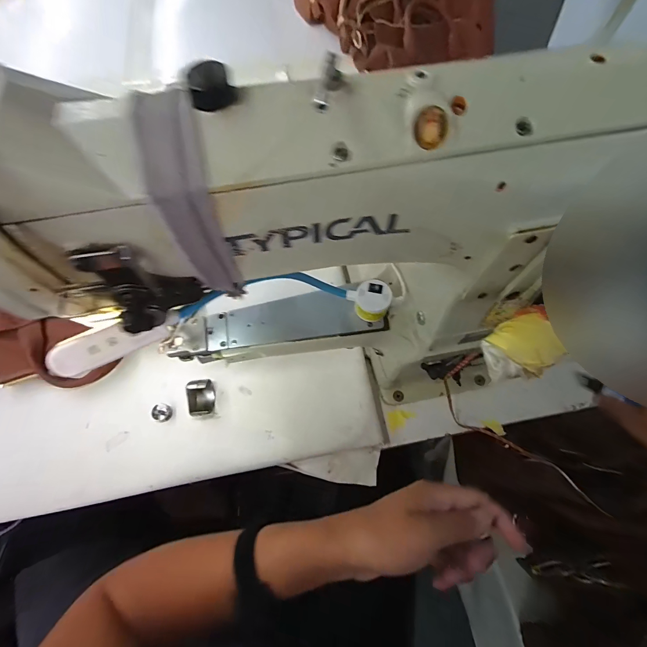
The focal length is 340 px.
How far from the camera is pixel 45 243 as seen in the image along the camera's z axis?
164mm

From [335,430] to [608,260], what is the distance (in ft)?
1.302

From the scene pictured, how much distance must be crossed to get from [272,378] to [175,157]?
0.369 meters

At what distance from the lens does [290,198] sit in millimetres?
168

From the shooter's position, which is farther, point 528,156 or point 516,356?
point 516,356

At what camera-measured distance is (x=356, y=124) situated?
0.519ft

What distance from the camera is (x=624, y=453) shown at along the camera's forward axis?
0.432m

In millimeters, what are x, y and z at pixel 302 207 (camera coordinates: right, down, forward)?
(-10, -59, 174)

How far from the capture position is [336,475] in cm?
46.5

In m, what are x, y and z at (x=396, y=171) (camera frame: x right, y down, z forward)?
(0.036, -0.074, 0.167)

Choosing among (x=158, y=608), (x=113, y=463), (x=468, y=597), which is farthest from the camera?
(x=468, y=597)

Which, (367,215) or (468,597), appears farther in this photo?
(468,597)

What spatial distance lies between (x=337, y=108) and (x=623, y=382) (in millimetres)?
430

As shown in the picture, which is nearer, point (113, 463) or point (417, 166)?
point (417, 166)

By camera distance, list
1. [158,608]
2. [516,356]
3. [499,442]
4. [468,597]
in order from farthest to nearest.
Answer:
[468,597]
[499,442]
[158,608]
[516,356]

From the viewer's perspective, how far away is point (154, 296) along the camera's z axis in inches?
7.89

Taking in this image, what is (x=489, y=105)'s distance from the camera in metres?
0.162

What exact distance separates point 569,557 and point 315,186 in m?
0.562

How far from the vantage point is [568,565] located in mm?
442

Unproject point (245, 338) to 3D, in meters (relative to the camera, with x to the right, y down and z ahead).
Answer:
(-0.084, 0.017, 0.370)

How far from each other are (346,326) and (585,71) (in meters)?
0.265

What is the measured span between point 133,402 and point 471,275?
0.462m

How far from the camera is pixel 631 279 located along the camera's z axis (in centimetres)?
38.1
